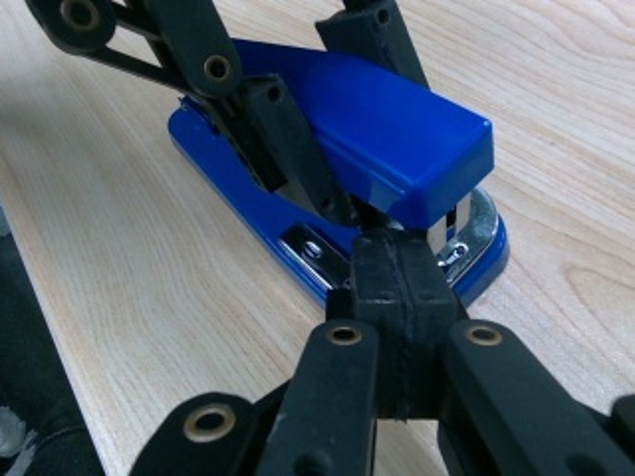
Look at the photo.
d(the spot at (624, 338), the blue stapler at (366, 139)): 8.7 cm.
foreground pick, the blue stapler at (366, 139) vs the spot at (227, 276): The blue stapler at (366, 139).
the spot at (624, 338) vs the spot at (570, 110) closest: The spot at (624, 338).
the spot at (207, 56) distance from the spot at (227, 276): 8.2 cm.
